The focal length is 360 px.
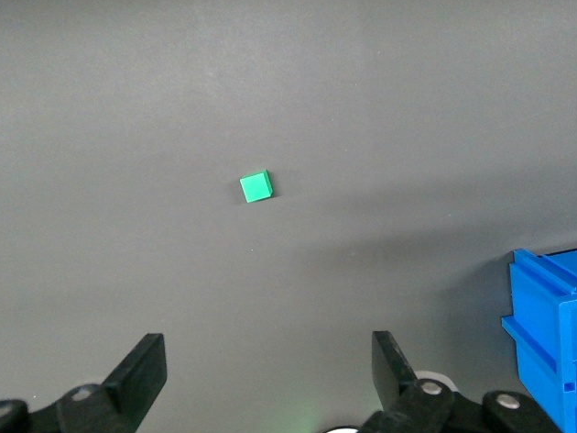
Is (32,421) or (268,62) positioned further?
(268,62)

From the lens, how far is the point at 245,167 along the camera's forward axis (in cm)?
54.0

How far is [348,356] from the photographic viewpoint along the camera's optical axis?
2.004ft

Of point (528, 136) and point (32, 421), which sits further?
point (528, 136)

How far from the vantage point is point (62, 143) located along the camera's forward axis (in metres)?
0.546

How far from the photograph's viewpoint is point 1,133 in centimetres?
54.7

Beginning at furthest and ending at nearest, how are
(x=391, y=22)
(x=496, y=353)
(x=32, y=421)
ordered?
(x=496, y=353)
(x=391, y=22)
(x=32, y=421)

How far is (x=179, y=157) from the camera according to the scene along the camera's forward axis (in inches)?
21.33

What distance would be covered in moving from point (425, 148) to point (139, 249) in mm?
477

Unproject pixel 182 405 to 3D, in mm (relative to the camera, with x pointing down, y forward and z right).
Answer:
(356, 661, -199)

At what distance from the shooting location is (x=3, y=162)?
559mm

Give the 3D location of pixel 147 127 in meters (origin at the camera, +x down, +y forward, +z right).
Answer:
(-0.132, 0.533, -0.210)

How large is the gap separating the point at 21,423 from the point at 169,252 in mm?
501

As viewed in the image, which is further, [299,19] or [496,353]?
[496,353]

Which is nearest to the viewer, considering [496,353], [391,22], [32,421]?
[32,421]

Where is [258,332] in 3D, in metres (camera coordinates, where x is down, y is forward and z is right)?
(0.201, 0.612, -0.051)

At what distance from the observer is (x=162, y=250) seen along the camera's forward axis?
584 millimetres

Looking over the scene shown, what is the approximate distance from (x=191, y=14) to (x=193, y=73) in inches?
3.04

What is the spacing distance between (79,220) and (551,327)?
2.331 feet

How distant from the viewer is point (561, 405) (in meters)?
0.461

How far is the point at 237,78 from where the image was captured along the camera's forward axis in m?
0.508

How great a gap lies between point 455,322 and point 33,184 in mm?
721

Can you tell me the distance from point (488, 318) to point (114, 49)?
0.712 meters
